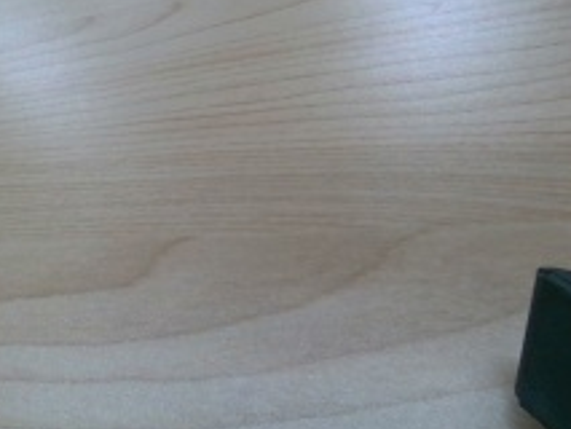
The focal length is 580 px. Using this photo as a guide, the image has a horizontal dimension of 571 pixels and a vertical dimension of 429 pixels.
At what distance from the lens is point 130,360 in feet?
0.404

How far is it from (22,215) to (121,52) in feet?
0.219

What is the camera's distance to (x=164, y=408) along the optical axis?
115 millimetres

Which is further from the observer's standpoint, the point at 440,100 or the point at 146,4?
the point at 146,4

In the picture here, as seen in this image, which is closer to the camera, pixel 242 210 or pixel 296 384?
pixel 296 384

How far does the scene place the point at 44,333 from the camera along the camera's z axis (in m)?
0.131

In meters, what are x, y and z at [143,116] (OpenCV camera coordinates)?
(-0.042, -0.029, 0.169)

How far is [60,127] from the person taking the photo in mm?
173

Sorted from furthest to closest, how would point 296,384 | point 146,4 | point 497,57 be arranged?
point 146,4 > point 497,57 > point 296,384

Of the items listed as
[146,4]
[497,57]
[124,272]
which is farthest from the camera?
[146,4]

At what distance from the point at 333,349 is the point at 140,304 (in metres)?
0.046

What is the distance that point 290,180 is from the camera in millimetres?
145

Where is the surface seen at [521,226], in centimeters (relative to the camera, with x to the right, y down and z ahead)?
(4.8, 0.3, 12.8)

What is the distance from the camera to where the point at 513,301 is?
0.390ft

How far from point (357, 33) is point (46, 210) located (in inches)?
3.97

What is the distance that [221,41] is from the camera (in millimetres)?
182

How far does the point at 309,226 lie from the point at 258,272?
0.053 ft

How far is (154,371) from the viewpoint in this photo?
121mm

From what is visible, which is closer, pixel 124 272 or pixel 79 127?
pixel 124 272

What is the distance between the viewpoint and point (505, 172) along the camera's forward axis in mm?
137

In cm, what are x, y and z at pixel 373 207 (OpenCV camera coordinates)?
(1.9, -0.1, 13.7)

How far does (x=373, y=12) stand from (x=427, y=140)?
52 mm
